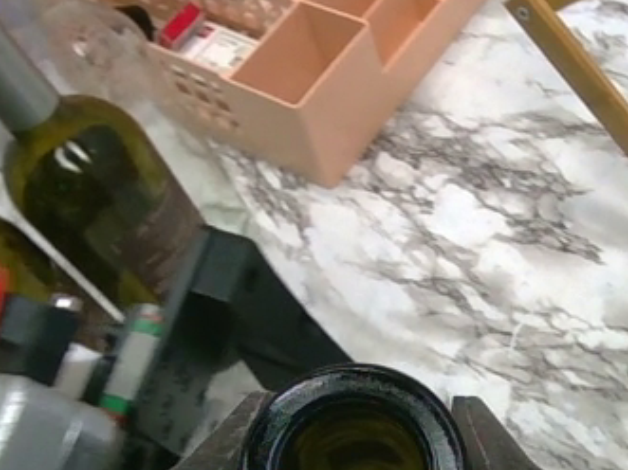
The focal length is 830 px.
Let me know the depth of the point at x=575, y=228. I'd say 53.3 centimetres.
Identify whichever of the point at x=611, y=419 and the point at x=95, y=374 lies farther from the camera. The point at x=611, y=419 sits farther back.
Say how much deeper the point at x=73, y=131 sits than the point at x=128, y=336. My estimate is 17.0 centimetres.
